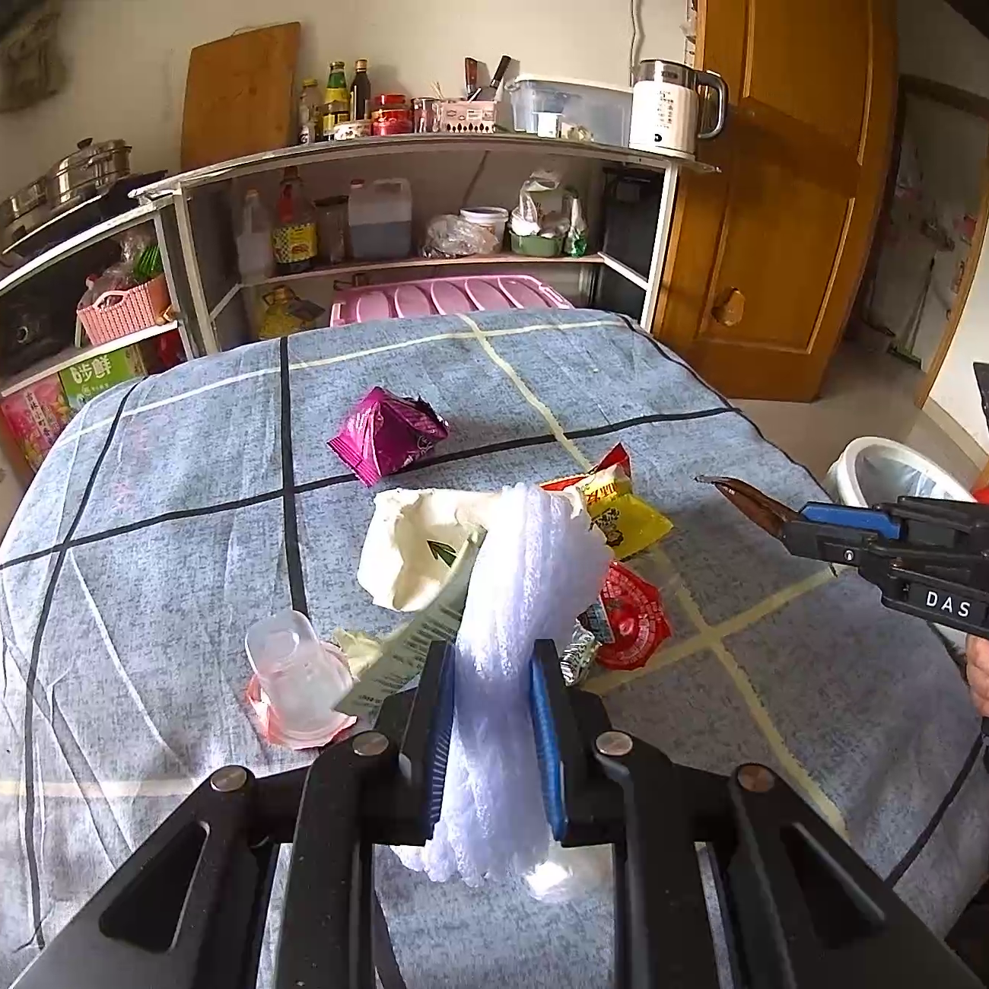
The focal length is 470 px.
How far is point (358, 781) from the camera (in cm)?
6.5
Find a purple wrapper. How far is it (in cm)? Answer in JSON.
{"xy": [387, 430], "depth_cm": 24.5}
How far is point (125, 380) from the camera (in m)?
0.80
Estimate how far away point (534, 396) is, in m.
0.32
